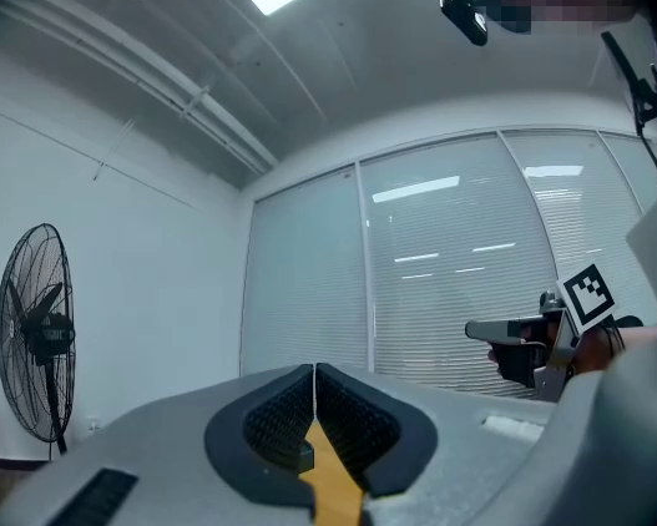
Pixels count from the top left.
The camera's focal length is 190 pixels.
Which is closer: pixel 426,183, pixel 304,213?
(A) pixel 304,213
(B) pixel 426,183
(B)

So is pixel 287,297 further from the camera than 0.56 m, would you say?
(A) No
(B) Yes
(B)

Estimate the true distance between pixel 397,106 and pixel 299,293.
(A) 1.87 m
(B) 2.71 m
(A)

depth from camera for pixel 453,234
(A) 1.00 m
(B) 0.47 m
(A)

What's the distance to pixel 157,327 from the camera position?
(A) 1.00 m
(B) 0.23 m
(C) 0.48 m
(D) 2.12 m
(A)

